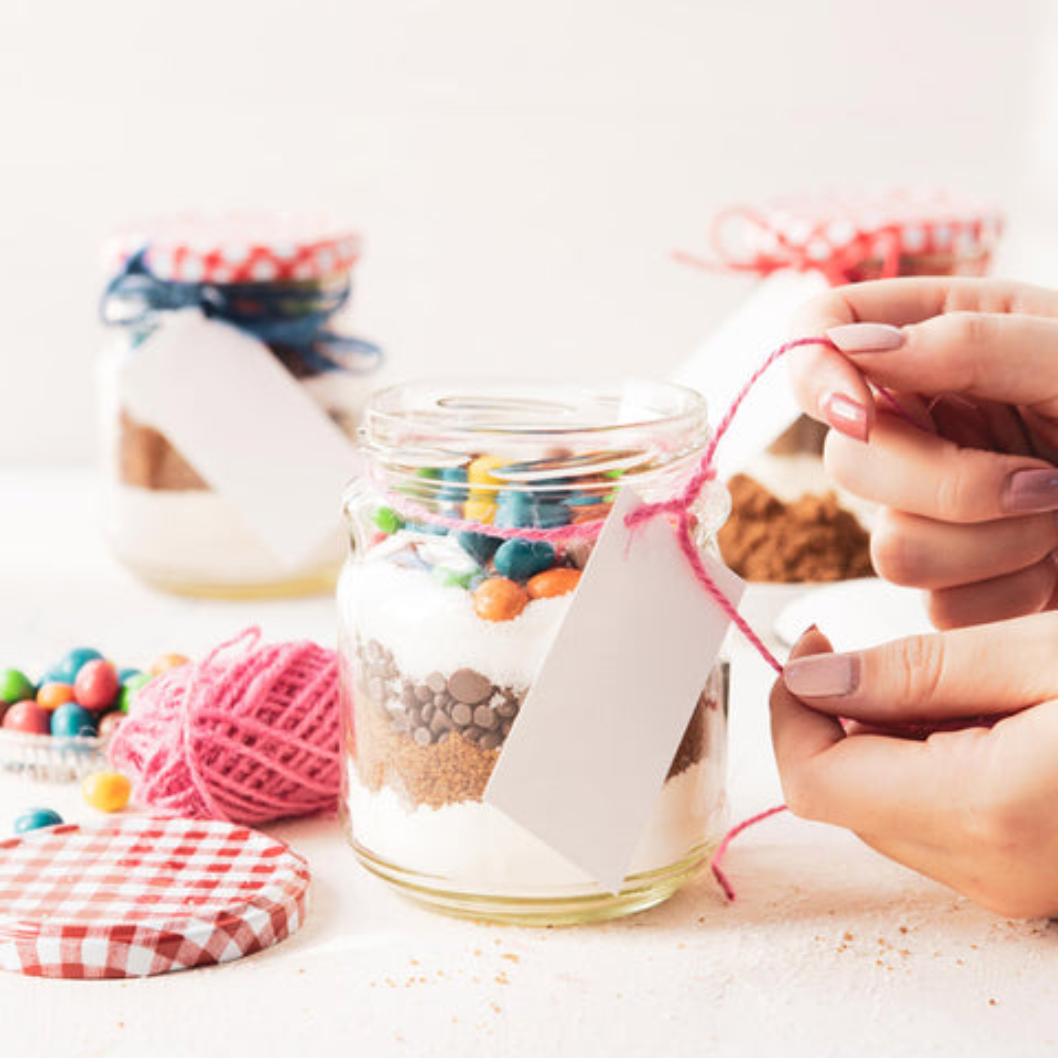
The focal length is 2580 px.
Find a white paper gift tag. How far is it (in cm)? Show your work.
Location: (613, 697)
Edges: (560, 851), (671, 525)
Apparent span = √((671 − 560)² + (851 − 525)²) = 344 px
Real span ≈ 7.2 cm
Distance = focal length × real span / apparent span = 2580 × 7.2 / 344 = 54.0 cm
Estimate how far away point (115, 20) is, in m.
0.930
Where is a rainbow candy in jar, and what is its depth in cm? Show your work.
Location: (488, 631)
Edges: (483, 913), (510, 389)
Apparent span = √((510 − 483)² + (913 − 389)²) = 525 px
Real span ≈ 11.2 cm
Distance = focal length × real span / apparent span = 2580 × 11.2 / 525 = 55.0 cm
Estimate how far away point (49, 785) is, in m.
0.633
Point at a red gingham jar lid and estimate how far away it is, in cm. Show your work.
Location: (873, 221)
Edges: (732, 212), (1001, 221)
Apparent span = √((1001 − 732)² + (221 − 212)²) = 269 px
Real span ≈ 8.0 cm
Distance = focal length × real span / apparent span = 2580 × 8.0 / 269 = 76.7 cm
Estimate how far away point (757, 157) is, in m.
0.961
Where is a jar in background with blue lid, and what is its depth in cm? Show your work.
Location: (232, 400)
Edges: (228, 594), (236, 214)
Apparent span = √((236 − 228)² + (594 − 214)²) = 380 px
Real span ≈ 11.3 cm
Distance = focal length × real span / apparent span = 2580 × 11.3 / 380 = 76.7 cm
